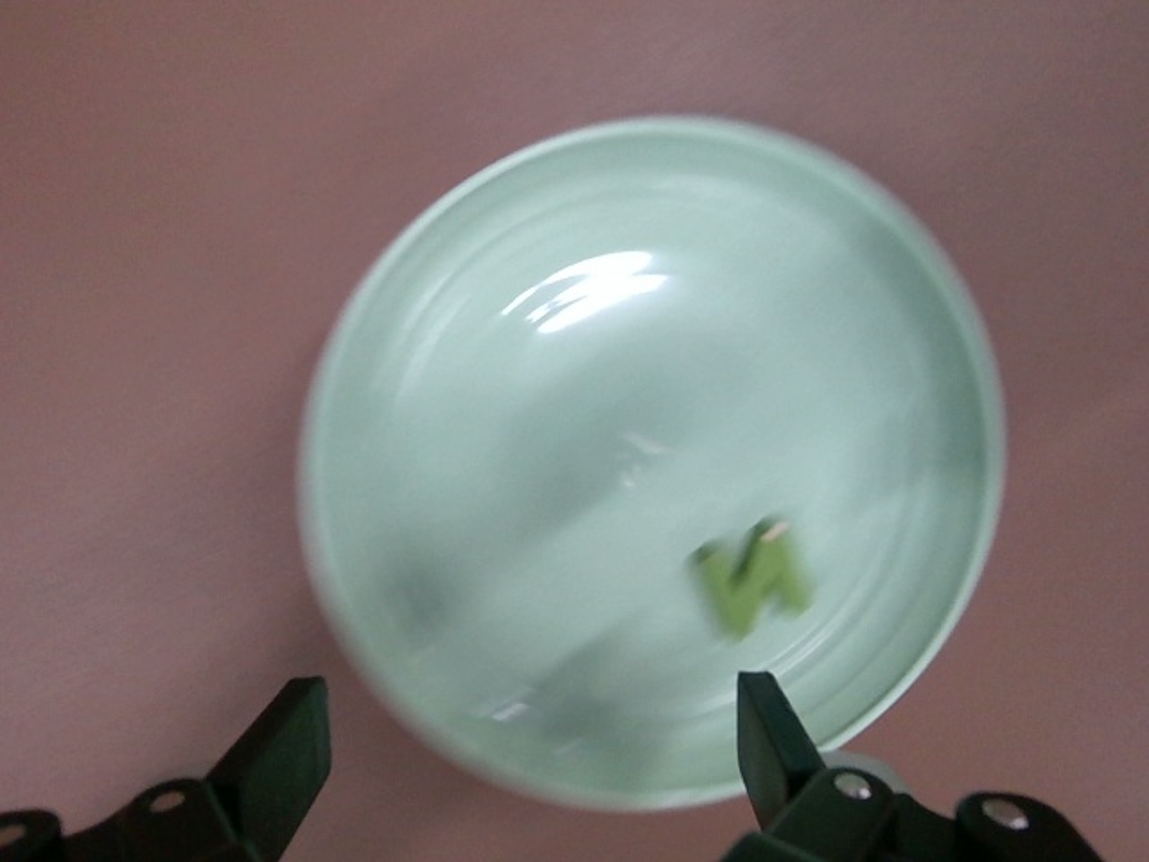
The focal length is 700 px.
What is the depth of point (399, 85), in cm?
20.1
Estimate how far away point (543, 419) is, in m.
0.214
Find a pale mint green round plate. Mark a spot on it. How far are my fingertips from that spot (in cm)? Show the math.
Where the fingertips would meet: pixel (532, 686), depth ≈ 16.4 cm
Pale mint green round plate: pixel (665, 333), depth ≈ 21.1 cm
Ahead = object depth - fingertip depth = 21.1 - 16.4 = 4.7 cm
Right of the fingertips ≈ 3.7 cm
Down from the fingertips ≈ -9.0 cm
Distance = √(ahead² + right² + down²) = √(4.7² + 3.7² + (-9.0)²) = 10.8 cm
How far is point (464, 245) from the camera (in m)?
0.195
